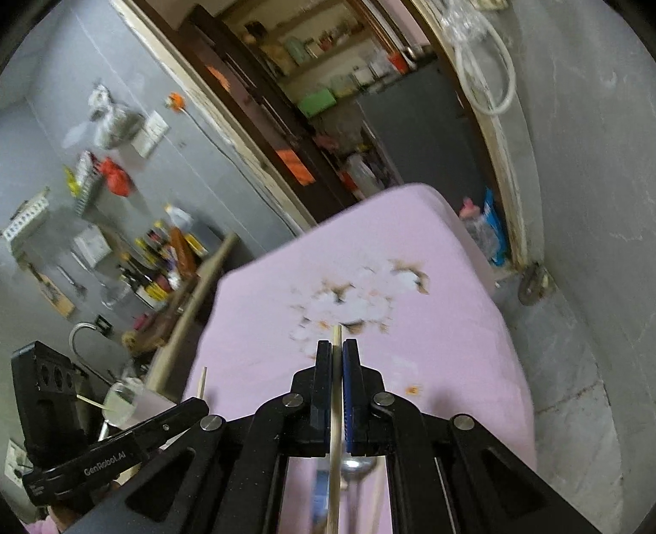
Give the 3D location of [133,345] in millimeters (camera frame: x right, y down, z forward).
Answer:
(-724, 279, 743)

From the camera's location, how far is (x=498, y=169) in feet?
2.32

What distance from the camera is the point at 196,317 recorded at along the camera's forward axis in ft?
2.18

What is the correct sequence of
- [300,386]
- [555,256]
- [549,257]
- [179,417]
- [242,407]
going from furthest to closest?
[549,257] > [555,256] > [242,407] > [179,417] > [300,386]

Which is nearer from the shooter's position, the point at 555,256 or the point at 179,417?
the point at 179,417

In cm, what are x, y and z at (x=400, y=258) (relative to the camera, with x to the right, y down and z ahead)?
(8.9, -1.1, 31.4)

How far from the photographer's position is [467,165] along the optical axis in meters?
1.03

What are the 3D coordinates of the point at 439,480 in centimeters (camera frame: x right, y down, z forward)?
(2.6, 4.9, 4.1)

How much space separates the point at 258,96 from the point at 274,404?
5.335ft

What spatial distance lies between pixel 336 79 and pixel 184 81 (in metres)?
1.42

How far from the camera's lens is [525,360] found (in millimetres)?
702

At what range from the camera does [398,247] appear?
33.1 centimetres

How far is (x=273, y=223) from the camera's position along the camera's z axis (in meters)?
0.89

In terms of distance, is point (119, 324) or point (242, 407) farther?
point (119, 324)

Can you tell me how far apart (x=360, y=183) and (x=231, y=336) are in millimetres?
1467

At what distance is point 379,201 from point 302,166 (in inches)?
46.43

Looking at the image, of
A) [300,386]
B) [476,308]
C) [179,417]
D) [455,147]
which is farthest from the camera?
[455,147]

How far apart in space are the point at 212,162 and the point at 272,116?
2.702 ft

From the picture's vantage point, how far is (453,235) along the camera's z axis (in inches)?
11.47

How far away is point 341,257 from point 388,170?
57.11 inches

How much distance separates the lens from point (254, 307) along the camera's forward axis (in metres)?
0.44

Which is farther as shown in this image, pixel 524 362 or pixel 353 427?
pixel 524 362

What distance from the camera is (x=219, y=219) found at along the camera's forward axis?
2.910 feet
